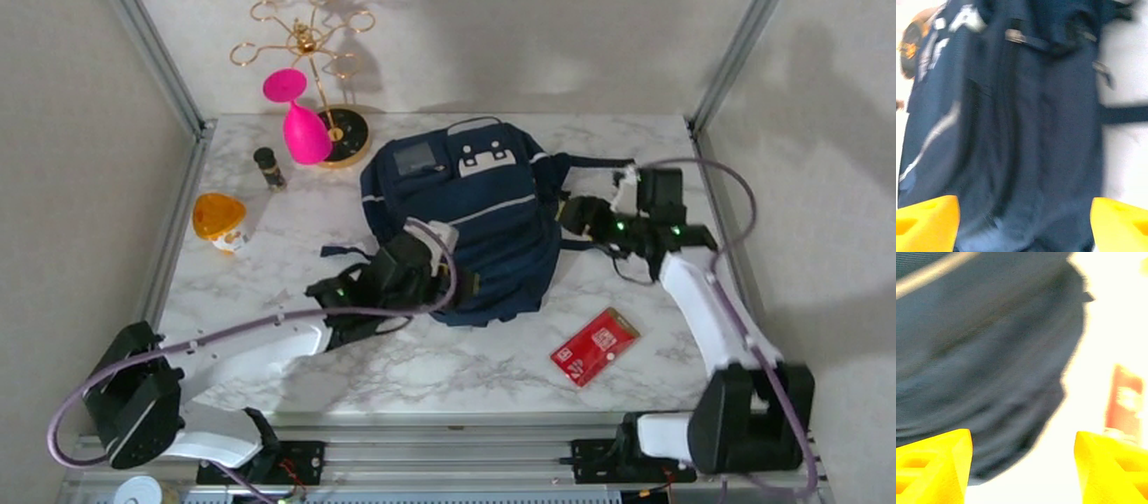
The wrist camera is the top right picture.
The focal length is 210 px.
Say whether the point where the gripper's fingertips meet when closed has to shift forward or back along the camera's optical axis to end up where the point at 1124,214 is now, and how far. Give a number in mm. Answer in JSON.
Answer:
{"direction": "back", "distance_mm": 21}

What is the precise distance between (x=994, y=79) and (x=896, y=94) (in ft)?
1.949

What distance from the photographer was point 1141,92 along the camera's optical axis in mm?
221

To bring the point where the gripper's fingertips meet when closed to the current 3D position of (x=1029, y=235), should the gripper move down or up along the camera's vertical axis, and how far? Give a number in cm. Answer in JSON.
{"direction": "down", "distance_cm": 6.2}

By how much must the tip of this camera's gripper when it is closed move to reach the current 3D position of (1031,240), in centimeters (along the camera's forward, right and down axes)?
(9.8, 0.8, 7.0)

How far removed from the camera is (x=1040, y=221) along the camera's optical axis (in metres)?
0.187

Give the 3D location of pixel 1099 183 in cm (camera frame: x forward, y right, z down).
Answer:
(19.4, 7.4, 5.4)

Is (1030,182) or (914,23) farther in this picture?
(914,23)

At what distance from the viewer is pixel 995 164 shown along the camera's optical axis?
6.74 inches

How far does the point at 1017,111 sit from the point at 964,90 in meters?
0.050

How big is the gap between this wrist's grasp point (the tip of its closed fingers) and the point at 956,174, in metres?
0.093

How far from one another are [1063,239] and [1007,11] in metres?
0.245

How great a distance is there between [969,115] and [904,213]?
10.8 centimetres

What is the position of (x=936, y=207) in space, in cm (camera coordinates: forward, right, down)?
(7.8, -3.2, 3.1)

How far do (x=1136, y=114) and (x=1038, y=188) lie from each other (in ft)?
0.439

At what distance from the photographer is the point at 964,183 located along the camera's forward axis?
169mm

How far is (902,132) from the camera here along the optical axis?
0.591 meters

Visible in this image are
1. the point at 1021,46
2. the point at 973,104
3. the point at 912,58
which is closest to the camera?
the point at 973,104

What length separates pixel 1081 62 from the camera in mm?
189

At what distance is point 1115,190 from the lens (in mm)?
227

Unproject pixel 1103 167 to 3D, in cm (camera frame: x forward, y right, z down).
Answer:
(19.2, 7.7, 3.9)

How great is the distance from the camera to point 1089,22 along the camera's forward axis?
8.25 inches

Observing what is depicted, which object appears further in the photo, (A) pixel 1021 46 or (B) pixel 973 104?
(A) pixel 1021 46

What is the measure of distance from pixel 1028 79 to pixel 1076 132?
6.8cm

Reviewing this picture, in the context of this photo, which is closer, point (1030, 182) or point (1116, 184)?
point (1030, 182)

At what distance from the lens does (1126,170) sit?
22.2 cm

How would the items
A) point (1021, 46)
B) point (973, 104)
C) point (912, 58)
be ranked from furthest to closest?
point (912, 58), point (1021, 46), point (973, 104)
